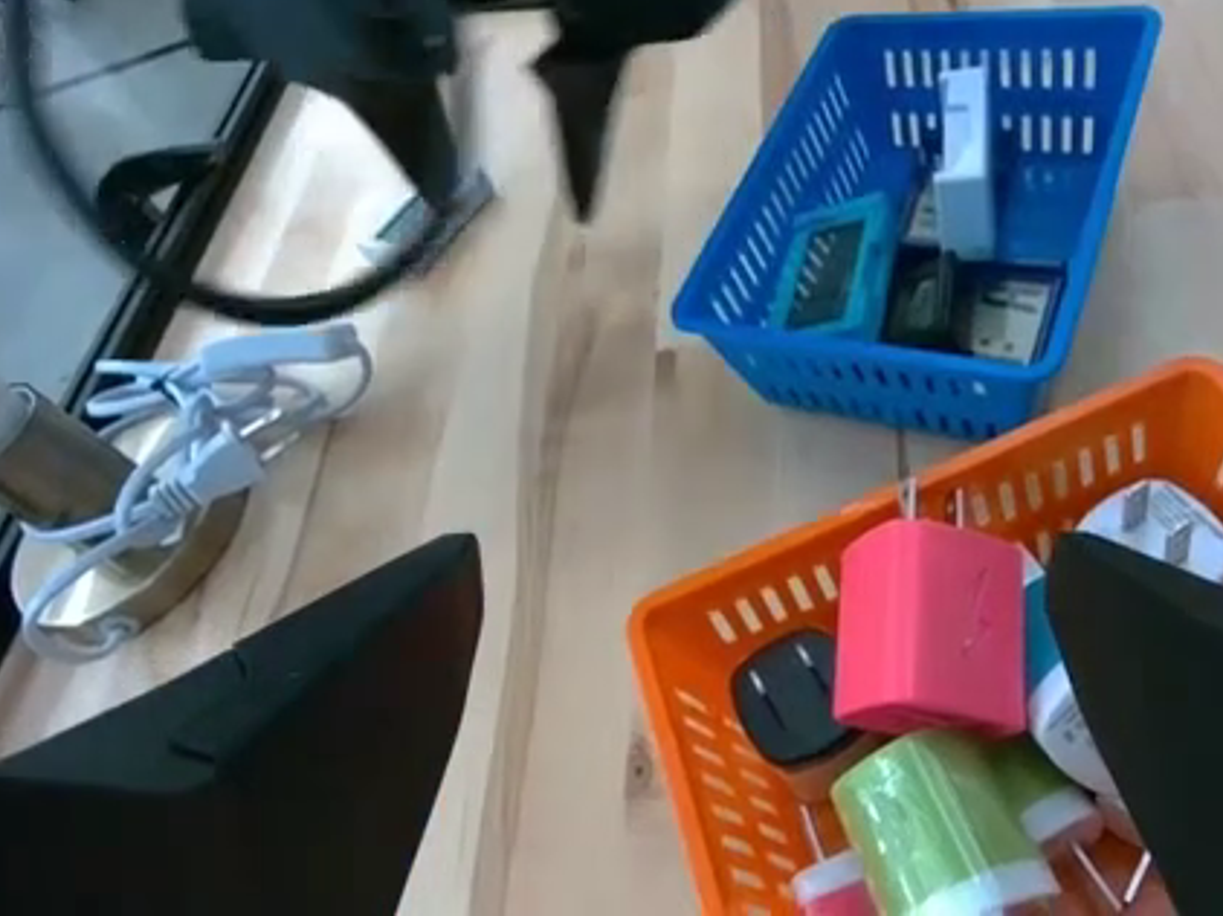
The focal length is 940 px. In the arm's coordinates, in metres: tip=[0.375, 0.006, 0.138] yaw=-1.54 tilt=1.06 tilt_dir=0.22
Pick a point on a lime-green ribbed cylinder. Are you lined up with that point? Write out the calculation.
Lime-green ribbed cylinder: pixel (946, 821)
Where the gripper would land if it went straight down: (895, 791)
Gap right in the picture ≈ 0.008 m
Gap up in the picture ≈ -0.005 m
Picture right, in the arm's axes = (cos(yaw), sin(yaw)) = (cos(-1.54), sin(-1.54)) = (0.031, -1.000)
Picture up, in the arm's axes = (-sin(yaw), cos(yaw)) = (1.000, 0.031)
Move = gap right * picture right + gap up * picture up = 0.008 * (0.031, -1.000) + (-0.005) * (1.000, 0.031) = (-0.005, -0.008) m
Goal = tip + move = (0.375, 0.006) + (-0.005, -0.008) = (0.370, -0.002) m
Distance to move = sqrt((-0.005)^2 + (-0.008)^2) = 0.009 m
Lined up (within 0.02 m)? 0.009 < 0.02, so yes
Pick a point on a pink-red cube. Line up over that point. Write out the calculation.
Pink-red cube: pixel (928, 633)
Where the gripper would land if it went straight down: (895, 791)
Gap right in the picture ≈ 0.012 m
Gap up in the picture ≈ 0.027 m
Picture right, in the arm's axes = (cos(yaw), sin(yaw)) = (cos(-1.54), sin(-1.54)) = (0.031, -1.000)
Picture up, in the arm's axes = (-sin(yaw), cos(yaw)) = (1.000, 0.031)
Move = gap right * picture right + gap up * picture up = 0.012 * (0.031, -1.000) + 0.027 * (1.000, 0.031) = (0.027, -0.011) m
Goal = tip + move = (0.375, 0.006) + (0.027, -0.011) = (0.402, -0.005) m
Distance to move = sqrt(0.027^2 + (-0.011)^2) = 0.029 m
Already lined up (within 0.02 m)? 0.029 >= 0.02, so no
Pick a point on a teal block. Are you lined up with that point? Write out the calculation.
Teal block: pixel (833, 276)
Where the gripper would land if it went straight down: (895, 791)
Gap right in the picture ≈ -0.002 m
Gap up in the picture ≈ 0.170 m
Picture right, in the arm's axes = (cos(yaw), sin(yaw)) = (cos(-1.54), sin(-1.54)) = (0.031, -1.000)
Picture up, in the arm's axes = (-sin(yaw), cos(yaw)) = (1.000, 0.031)
Move = gap right * picture right + gap up * picture up = -0.002 * (0.031, -1.000) + 0.170 * (1.000, 0.031) = (0.170, 0.007) m
Goal = tip + move = (0.375, 0.006) + (0.170, 0.007) = (0.545, 0.013) m
Distance to move = sqrt(0.170^2 + 0.007^2) = 0.170 m
Lined up (within 0.02 m)? 0.170 >= 0.02, so no
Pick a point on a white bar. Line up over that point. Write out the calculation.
White bar: pixel (960, 120)
Where the gripper would land if it went straight down: (895, 791)
Gap right in the picture ≈ 0.048 m
Gap up in the picture ≈ 0.210 m
Picture right, in the arm's axes = (cos(yaw), sin(yaw)) = (cos(-1.54), sin(-1.54)) = (0.031, -1.000)
Picture up, in the arm's axes = (-sin(yaw), cos(yaw)) = (1.000, 0.031)
Move = gap right * picture right + gap up * picture up = 0.048 * (0.031, -1.000) + 0.210 * (1.000, 0.031) = (0.211, -0.041) m
Goal = tip + move = (0.375, 0.006) + (0.211, -0.041) = (0.586, -0.035) m
Distance to move = sqrt(0.211^2 + (-0.041)^2) = 0.215 m
Already lined up (within 0.02 m)? 0.215 >= 0.02, so no
